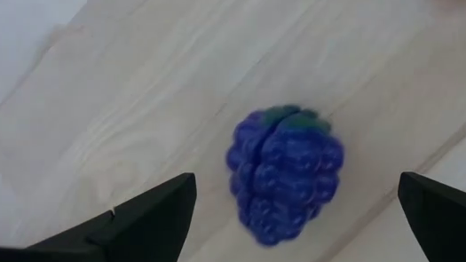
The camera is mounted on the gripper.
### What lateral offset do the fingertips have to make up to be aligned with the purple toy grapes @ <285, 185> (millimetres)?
left by 6 millimeters

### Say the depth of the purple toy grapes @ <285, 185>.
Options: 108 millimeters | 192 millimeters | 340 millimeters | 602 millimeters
108 millimeters

